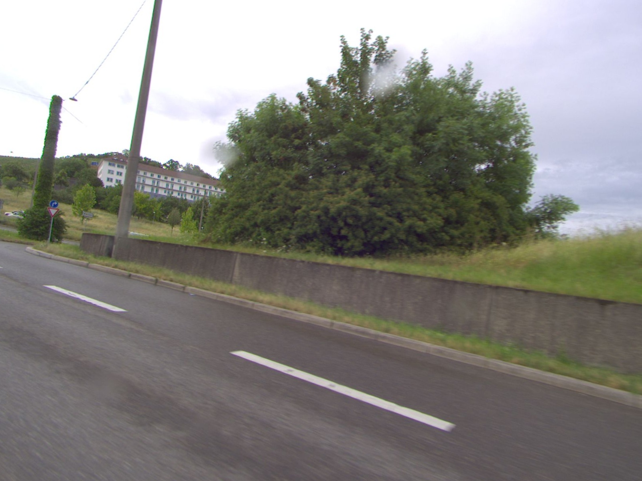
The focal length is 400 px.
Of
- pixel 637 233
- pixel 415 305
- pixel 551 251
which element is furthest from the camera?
pixel 551 251

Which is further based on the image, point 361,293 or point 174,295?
point 174,295

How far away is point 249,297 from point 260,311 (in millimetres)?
952

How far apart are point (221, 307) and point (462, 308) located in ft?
18.4

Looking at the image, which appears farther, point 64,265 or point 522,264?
point 64,265

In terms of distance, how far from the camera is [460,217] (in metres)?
14.1

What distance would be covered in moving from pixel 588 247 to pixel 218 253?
420 inches

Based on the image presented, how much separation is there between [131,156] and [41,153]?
23.4 metres

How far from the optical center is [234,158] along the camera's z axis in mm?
16841

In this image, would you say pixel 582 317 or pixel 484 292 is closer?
pixel 582 317

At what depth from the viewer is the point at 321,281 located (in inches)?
413

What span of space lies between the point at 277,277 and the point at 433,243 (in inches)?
222

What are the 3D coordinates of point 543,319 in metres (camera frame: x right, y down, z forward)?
(4.28, 1.46, 7.45)

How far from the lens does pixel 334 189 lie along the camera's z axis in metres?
13.1

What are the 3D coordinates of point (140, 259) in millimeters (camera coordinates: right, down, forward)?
(-6730, 712, 15018)

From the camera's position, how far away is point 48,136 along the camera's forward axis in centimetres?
3404

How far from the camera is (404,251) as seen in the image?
42.3 ft

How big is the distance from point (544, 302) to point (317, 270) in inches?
214

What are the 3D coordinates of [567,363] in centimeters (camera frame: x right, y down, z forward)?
(426, 205, 667)

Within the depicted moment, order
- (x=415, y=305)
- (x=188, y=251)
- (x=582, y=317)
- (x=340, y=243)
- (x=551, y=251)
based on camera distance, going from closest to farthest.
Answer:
(x=582, y=317) → (x=415, y=305) → (x=551, y=251) → (x=340, y=243) → (x=188, y=251)

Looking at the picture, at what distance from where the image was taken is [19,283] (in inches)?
354

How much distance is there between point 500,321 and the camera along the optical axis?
25.8ft

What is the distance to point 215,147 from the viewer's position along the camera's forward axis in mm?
17812
